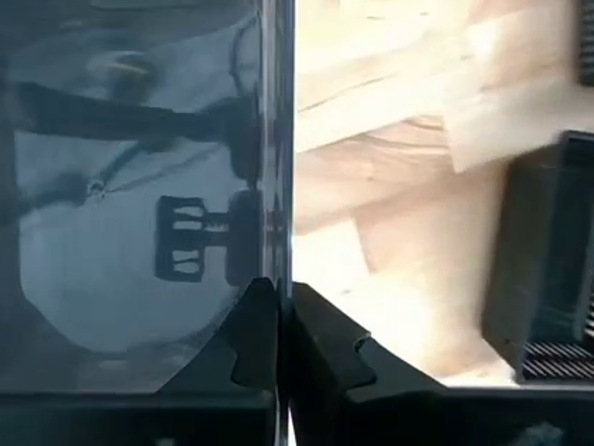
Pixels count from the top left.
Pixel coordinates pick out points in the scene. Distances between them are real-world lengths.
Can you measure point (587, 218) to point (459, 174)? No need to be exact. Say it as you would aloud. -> eleven centimetres
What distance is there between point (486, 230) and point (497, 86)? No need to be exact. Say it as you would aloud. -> ten centimetres
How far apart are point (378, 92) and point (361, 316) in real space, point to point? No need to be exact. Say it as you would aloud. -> fifteen centimetres
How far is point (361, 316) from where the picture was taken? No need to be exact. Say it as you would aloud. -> thirty-three centimetres
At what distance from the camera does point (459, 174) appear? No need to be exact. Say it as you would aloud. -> thirty-four centimetres
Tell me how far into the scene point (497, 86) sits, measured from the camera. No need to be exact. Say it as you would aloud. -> thirty-four centimetres
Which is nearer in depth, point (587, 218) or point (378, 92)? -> point (378, 92)
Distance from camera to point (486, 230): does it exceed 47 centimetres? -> no
